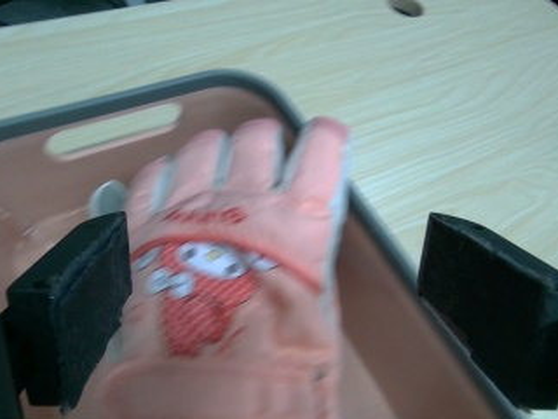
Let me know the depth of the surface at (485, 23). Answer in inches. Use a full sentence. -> The z-distance from the camera to the surface at (485, 23) is 20.5 inches.
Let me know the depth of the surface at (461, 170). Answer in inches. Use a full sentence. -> The z-distance from the camera to the surface at (461, 170) is 14.6 inches.
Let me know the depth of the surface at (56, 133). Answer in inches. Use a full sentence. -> The z-distance from the camera to the surface at (56, 133) is 8.1 inches.
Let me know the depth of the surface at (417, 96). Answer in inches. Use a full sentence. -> The z-distance from the camera to the surface at (417, 96) is 16.3 inches.
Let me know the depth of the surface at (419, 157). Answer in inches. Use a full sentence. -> The z-distance from the camera to the surface at (419, 157) is 14.4 inches.
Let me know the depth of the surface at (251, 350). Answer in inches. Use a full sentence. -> The z-distance from the camera to the surface at (251, 350) is 5.8 inches.
